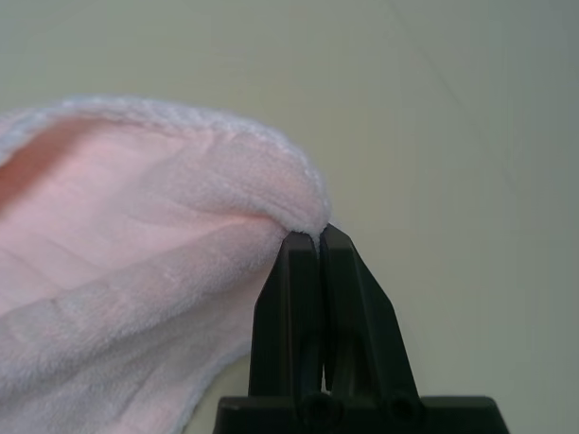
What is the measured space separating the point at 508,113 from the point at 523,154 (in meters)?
0.03

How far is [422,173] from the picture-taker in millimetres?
242

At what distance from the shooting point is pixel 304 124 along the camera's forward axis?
0.705ft

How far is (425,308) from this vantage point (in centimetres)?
22.2

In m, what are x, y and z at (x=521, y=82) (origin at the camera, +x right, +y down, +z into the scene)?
(0.189, -0.109, 0.301)

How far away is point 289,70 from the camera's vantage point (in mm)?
218

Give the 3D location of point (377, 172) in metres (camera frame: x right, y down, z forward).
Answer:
(0.054, -0.027, 0.228)

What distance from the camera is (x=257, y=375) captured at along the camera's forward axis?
0.07 m

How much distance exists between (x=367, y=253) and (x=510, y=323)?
0.365 feet

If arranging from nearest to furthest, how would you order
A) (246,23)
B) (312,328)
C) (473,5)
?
(312,328)
(246,23)
(473,5)

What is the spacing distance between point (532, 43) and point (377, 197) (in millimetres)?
227

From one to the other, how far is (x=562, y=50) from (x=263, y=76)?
0.29 m

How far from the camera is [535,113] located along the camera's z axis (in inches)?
11.72

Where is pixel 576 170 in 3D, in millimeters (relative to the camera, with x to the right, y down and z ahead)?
(231, -37, 300)

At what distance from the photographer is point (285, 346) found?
7.8cm

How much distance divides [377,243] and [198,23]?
0.16 m

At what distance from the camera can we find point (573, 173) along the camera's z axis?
0.30m

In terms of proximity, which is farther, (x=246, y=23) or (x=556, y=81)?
(x=556, y=81)

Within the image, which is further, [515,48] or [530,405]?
[515,48]

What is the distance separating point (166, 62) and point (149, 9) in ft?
0.10

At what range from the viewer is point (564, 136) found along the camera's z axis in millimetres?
304

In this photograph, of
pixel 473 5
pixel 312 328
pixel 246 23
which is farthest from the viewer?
pixel 473 5

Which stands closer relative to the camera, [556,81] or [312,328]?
[312,328]
